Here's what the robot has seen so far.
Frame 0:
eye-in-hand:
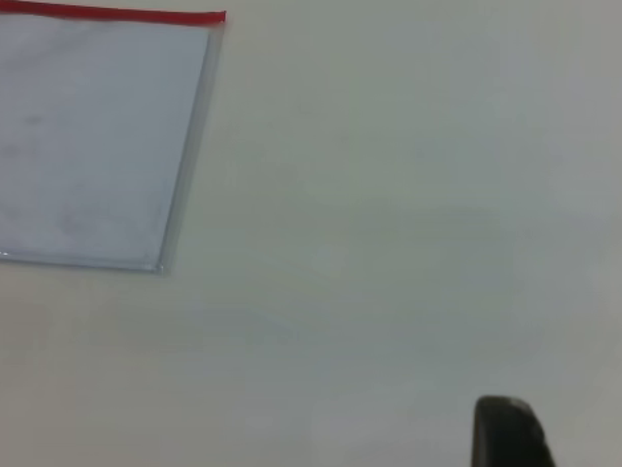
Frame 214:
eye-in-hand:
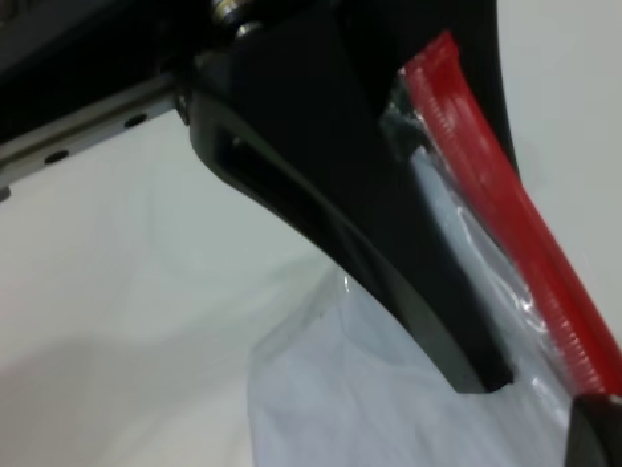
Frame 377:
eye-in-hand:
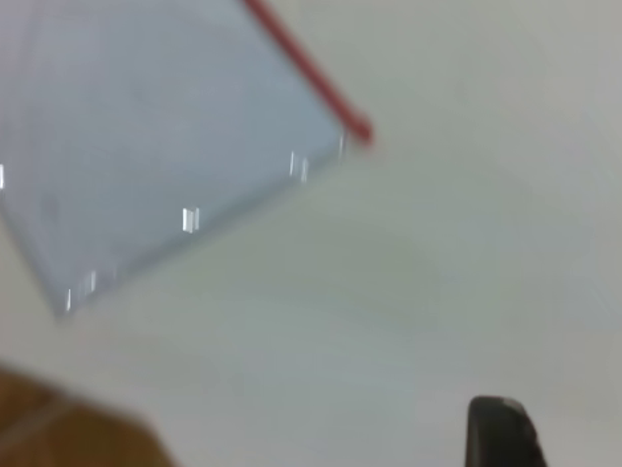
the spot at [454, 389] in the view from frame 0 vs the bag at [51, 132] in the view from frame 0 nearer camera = the spot at [454, 389] in the view from frame 0
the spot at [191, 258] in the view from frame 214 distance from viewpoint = 46 centimeters
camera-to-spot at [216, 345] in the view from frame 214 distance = 40 centimeters
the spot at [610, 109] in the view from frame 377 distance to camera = 56 centimeters
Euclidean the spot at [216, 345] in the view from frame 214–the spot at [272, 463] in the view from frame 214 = 8 centimeters
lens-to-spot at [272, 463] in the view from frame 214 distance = 34 centimeters
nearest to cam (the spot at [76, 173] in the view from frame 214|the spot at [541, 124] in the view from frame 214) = the spot at [541, 124] in the view from frame 214
